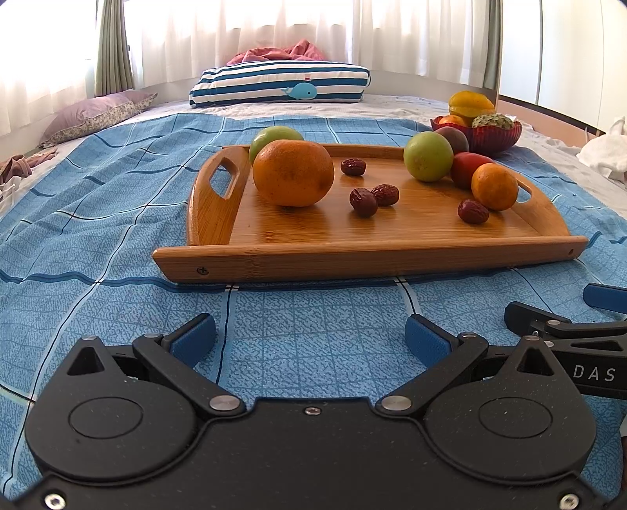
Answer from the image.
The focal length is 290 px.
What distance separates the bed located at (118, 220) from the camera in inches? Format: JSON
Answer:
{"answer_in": 9.2}
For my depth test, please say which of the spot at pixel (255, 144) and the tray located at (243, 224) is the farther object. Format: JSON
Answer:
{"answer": "spot at pixel (255, 144)"}
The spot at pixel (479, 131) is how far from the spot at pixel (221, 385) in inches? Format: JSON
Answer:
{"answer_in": 23.1}
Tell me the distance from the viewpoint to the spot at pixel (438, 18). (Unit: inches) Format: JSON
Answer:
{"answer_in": 47.1}
